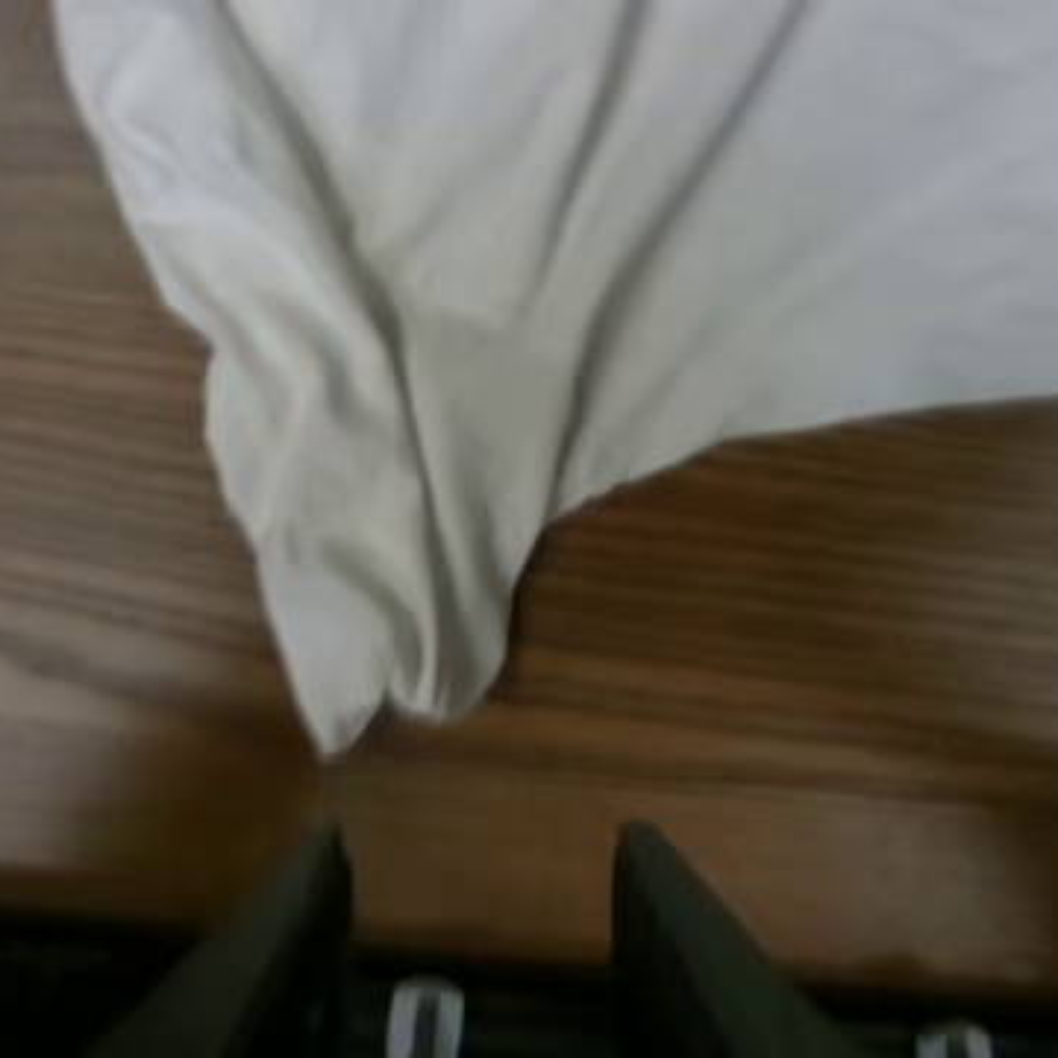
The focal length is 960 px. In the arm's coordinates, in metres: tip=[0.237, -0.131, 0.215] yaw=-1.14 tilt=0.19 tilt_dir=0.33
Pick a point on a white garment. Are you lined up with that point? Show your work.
White garment: pixel (562, 236)
Going straight down, the gripper lands at: (475, 463)
Error right in the image ≈ 0.026 m
Error up in the image ≈ 0.068 m
Image right, in the arm's axes = (cos(yaw), sin(yaw)) = (cos(-1.14), sin(-1.14)) = (0.418, -0.909)
Image up, in the arm's axes = (-sin(yaw), cos(yaw)) = (0.909, 0.418)
Move = error right × image right + error up × image up = 0.026 × (0.418, -0.909) + 0.068 × (0.909, 0.418) = (0.073, 0.005) m
Goal = tip + move = (0.237, -0.131) + (0.073, 0.005) = (0.310, -0.126) m
Distance to move = √(0.073² + 0.005²) = 0.073 m
Lined up (within 0.02 m)? 0.073 ≥ 0.02, so no
